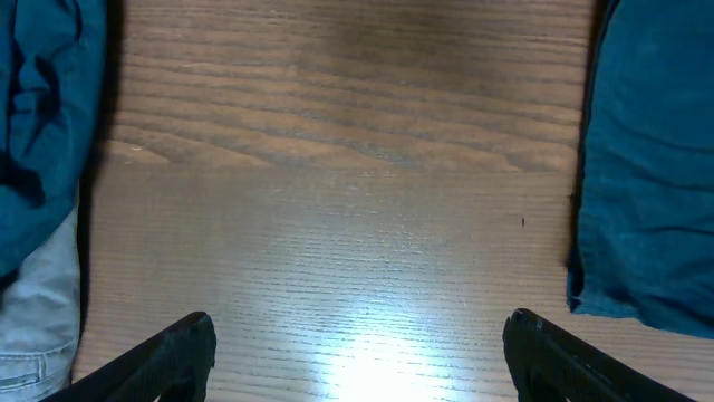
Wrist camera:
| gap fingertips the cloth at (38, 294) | 26.2 cm. |
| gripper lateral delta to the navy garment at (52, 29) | 19.3 cm to the left. |
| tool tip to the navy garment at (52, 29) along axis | 17.9 cm. |
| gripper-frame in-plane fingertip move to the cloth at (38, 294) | 21.6 cm to the left; 9.0 cm down. |
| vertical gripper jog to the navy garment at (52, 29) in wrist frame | 7.0 cm up. |
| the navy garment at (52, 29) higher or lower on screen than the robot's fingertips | Higher. |
